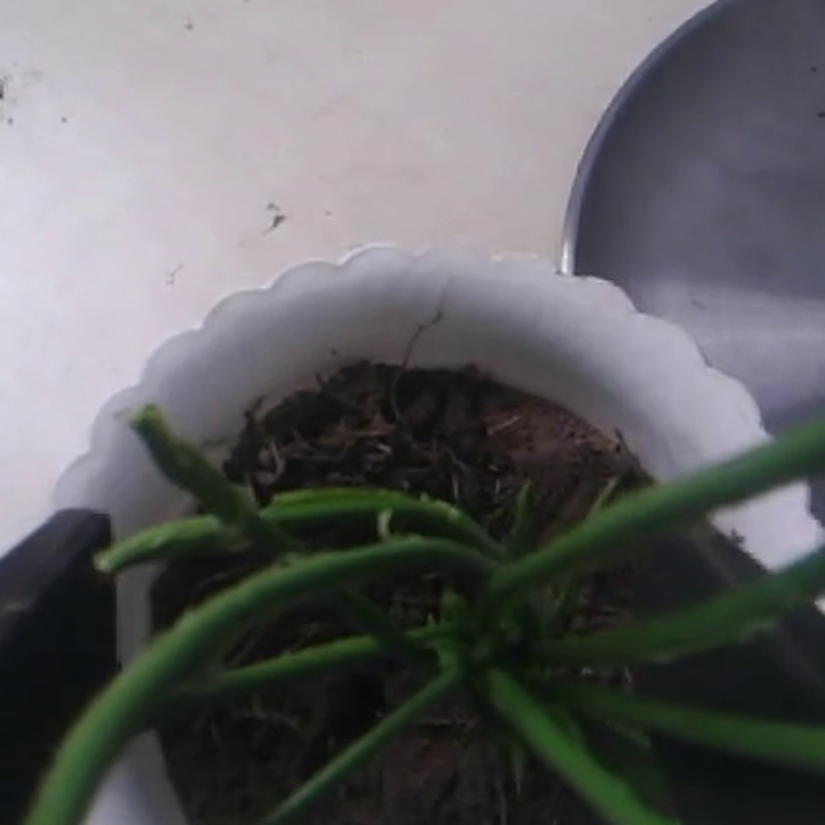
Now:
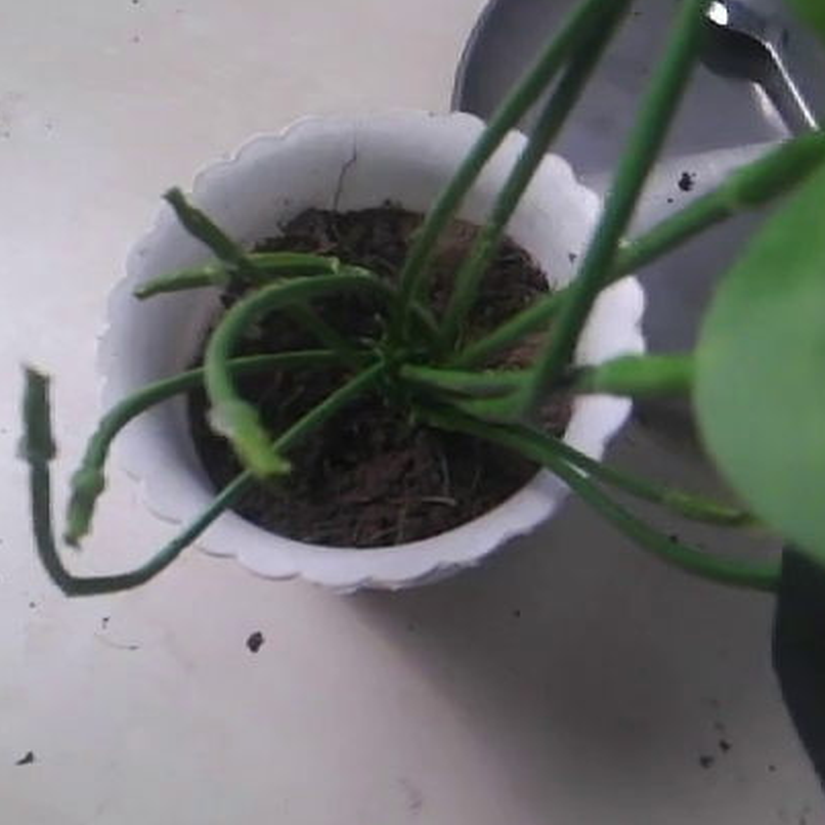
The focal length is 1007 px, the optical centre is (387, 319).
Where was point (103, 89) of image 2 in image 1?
[137, 82]
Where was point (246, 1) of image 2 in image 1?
[331, 0]
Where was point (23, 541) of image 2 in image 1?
out of view
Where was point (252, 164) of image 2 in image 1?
[295, 302]
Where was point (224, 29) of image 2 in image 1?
[297, 33]
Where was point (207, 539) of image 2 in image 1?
out of view
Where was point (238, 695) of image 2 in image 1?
out of view
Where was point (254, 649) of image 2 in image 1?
out of view
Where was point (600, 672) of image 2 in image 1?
out of view
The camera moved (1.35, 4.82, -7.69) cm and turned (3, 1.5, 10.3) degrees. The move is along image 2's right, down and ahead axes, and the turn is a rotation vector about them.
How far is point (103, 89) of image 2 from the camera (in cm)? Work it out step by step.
In image 1: (137, 82)
Lens distortion: small
Without the rotation = (137, 82) rotated by (-3, -1.5, -10.3) degrees = (78, 186)
Parallax in y = 186 - 89 = 97 px
Pixels from centre = 186 - 319 = -133 px
Depth = (focal length × move down - pixels from centre × move ahead) / parallax = (1007 × 4.82 - (-133) × (-7.69)) / 97 = (4853.74 - 1022.77) / 97 = 3830.97 / 97 = 39.5 cm
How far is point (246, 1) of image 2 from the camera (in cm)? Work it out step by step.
In image 1: (331, 0)
Lens distortion: small
Without the rotation = (331, 0) rotated by (-3, -1.5, -10.3) degrees = (255, 73)
Parallax in y = 73 - 1 = 72 px
Pixels from centre = 73 - 319 = -246 px
Depth = (focal length × move down - pixels from centre × move ahead) / parallax = (1007 × 4.82 - (-246) × (-7.69)) / 72 = (4853.74 - 1891.74) / 72 = 2962 / 72 = 41.1 cm
